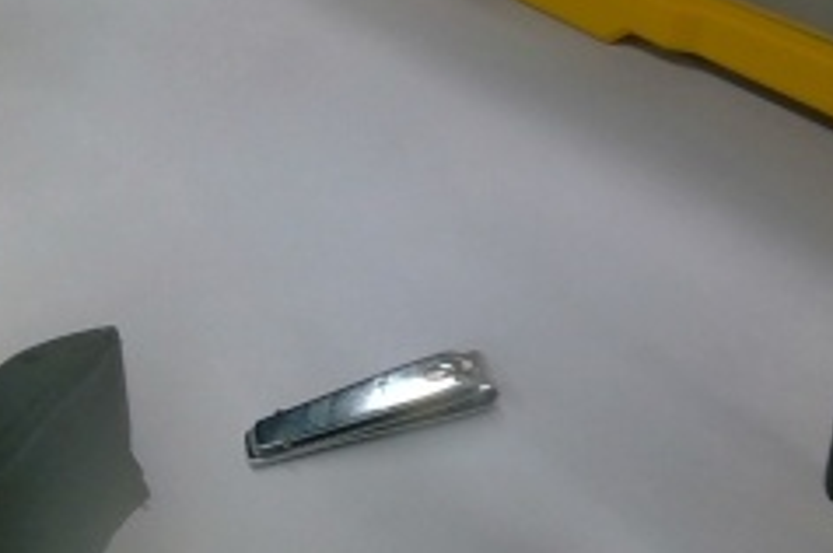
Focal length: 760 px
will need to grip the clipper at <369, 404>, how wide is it 1.3 centimetres wide.
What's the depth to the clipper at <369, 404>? About 17.2 centimetres from the camera.
